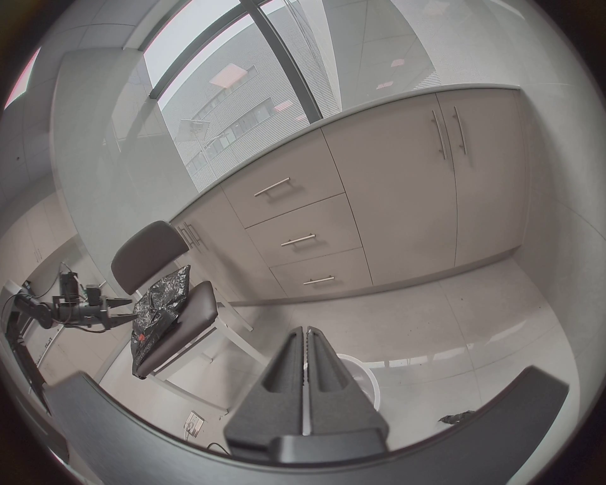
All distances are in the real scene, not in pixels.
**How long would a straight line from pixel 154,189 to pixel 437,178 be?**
168 cm

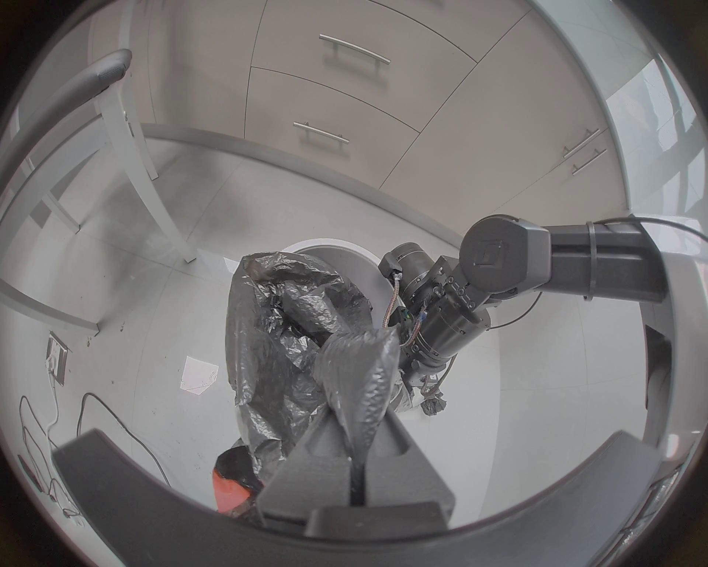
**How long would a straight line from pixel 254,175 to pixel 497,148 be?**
73 cm

